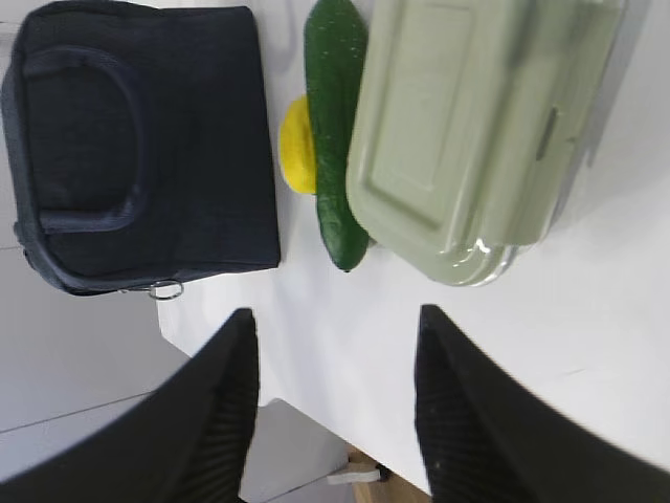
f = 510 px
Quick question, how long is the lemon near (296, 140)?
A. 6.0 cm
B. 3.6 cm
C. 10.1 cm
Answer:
A.
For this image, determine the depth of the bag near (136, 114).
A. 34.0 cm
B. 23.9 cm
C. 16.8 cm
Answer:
A.
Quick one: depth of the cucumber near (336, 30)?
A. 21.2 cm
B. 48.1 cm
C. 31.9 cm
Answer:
C.
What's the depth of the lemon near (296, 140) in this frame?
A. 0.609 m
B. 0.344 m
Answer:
B.
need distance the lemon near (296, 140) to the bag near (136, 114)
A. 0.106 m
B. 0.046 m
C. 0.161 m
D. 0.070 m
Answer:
A.
